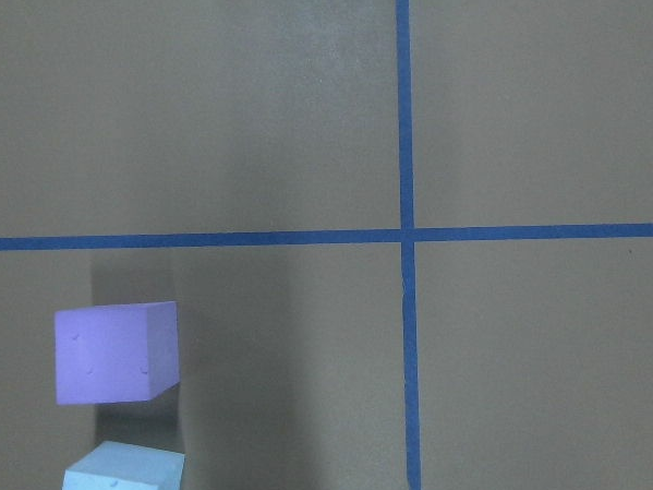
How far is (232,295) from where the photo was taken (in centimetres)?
38.2

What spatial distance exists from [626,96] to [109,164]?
1.304 feet

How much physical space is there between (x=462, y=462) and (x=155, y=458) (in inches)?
8.78

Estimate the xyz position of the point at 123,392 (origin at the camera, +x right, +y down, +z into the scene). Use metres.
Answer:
(-0.130, 0.094, 0.321)

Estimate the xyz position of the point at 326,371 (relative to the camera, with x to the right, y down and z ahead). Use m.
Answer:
(0.000, 0.095, 0.377)

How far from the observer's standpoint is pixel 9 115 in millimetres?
394

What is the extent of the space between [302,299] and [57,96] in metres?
0.251

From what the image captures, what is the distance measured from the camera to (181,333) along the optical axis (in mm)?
382

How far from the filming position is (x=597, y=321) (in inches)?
14.67

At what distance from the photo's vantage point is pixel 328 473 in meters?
0.373

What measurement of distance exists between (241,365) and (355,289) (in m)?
0.103

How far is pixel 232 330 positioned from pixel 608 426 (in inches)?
11.24

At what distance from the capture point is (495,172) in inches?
14.95

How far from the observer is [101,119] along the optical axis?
1.283 feet

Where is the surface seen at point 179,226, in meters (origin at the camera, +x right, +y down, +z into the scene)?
(-0.113, -0.014, 0.386)

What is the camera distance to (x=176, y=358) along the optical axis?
374 millimetres

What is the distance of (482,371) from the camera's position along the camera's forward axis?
0.373 metres

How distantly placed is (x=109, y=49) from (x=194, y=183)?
12.7cm
